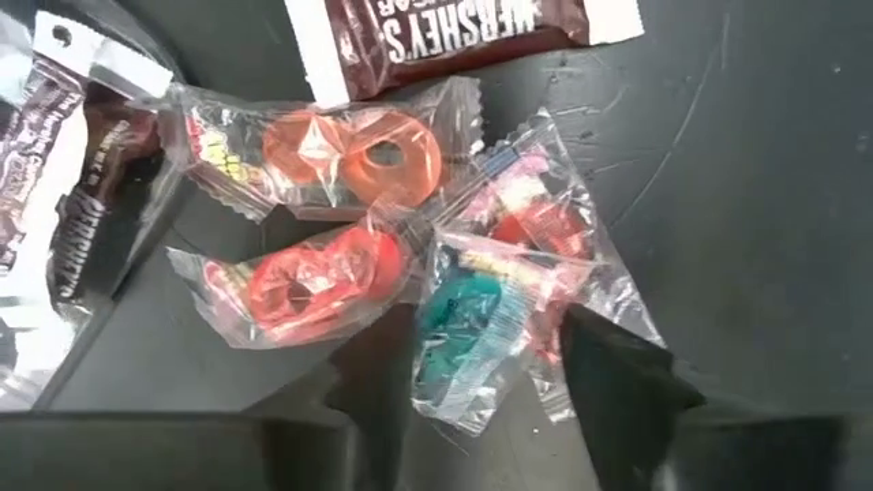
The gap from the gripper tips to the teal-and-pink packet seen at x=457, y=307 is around 1 cm.
